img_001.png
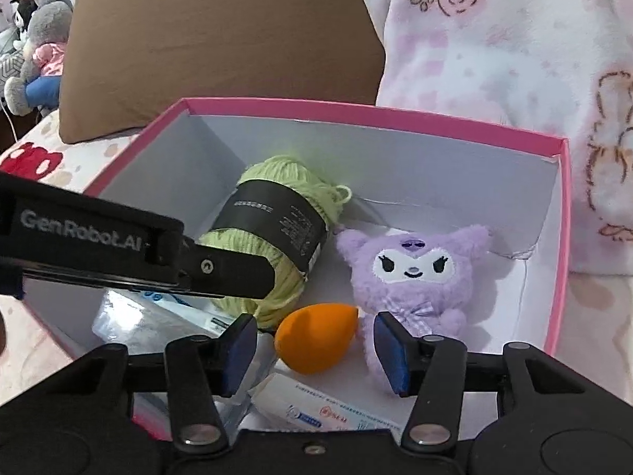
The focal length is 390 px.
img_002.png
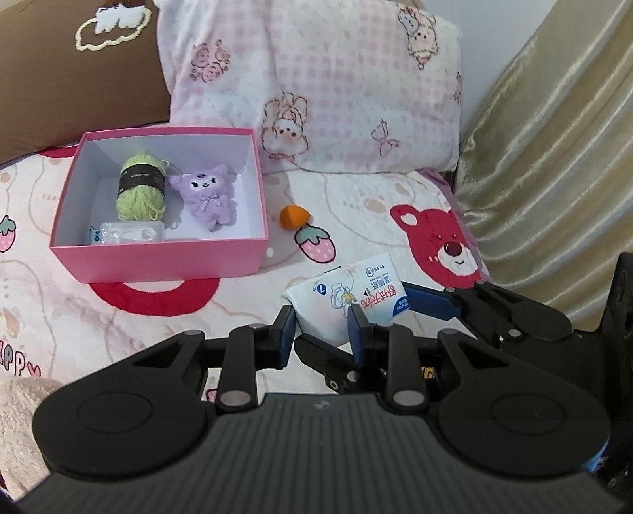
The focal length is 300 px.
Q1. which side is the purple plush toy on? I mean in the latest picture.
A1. left

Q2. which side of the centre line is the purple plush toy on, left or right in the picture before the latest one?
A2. right

